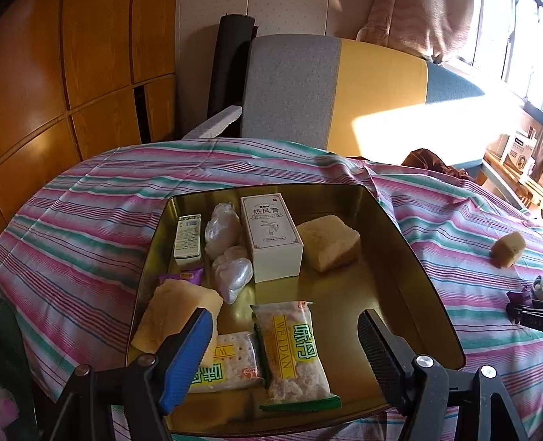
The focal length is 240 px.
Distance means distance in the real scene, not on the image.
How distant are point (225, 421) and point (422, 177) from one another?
527 millimetres

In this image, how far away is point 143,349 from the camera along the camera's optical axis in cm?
14.3

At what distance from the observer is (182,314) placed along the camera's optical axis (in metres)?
0.16

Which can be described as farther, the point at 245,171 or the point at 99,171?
the point at 99,171

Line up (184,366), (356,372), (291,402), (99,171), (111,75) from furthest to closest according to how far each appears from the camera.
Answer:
(111,75) > (99,171) > (356,372) > (291,402) > (184,366)

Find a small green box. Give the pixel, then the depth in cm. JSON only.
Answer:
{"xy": [188, 240], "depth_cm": 26.9}

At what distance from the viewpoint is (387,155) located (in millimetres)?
928

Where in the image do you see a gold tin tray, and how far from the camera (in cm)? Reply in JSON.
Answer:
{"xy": [412, 270], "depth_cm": 22.7}

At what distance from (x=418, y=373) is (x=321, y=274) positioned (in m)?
0.21

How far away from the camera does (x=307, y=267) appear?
10.98 inches

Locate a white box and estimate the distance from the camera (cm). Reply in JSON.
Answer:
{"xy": [272, 236], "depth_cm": 24.6}

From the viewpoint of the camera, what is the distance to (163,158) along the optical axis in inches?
20.20

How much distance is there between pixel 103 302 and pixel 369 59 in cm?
109.6

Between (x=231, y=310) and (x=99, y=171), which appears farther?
(x=99, y=171)

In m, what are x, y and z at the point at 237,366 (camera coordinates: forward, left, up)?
(0.165, 0.029, -0.114)

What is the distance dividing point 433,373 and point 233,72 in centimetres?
118.0

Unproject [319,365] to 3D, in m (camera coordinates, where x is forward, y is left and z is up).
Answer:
(0.161, -0.037, -0.112)

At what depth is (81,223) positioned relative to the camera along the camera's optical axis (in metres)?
0.34

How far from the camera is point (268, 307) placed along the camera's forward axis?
0.21m

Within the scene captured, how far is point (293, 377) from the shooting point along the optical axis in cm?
15.3
